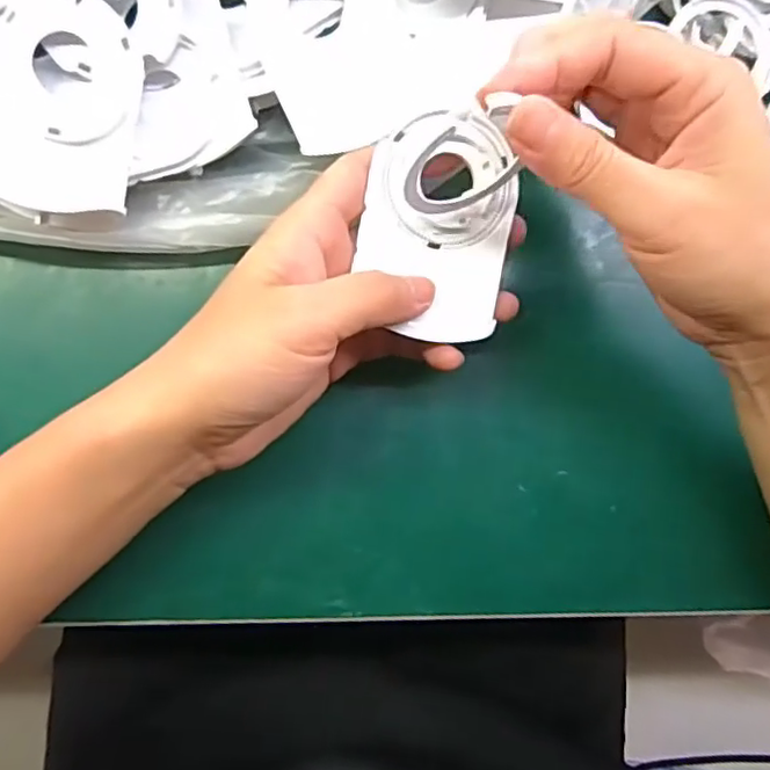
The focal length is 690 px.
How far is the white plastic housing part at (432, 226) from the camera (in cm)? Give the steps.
Edge pixels: (492, 95), (447, 344)
Real size: about 9.5 cm
Size in the image = sqrt((492 - 447)^2 + (344 - 95)^2) = 253 px
Distance from the camera = focal length * real size / size in the image = 690 * 9.5 / 253 = 25.9 cm
